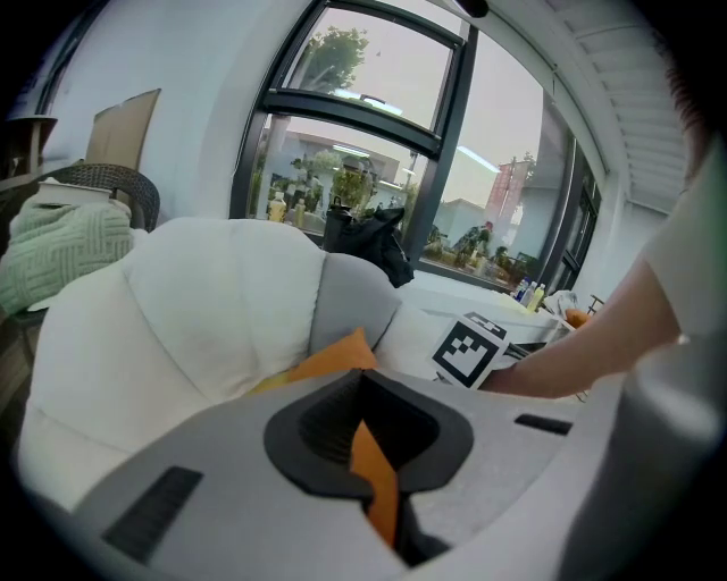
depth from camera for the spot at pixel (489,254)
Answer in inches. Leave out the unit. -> 44.3
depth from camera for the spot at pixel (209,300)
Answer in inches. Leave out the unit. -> 10.5
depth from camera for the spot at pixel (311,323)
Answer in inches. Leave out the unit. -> 16.4
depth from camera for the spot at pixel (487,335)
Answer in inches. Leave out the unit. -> 5.7
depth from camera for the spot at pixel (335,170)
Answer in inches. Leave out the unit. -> 30.5
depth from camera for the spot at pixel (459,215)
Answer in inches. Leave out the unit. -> 36.9
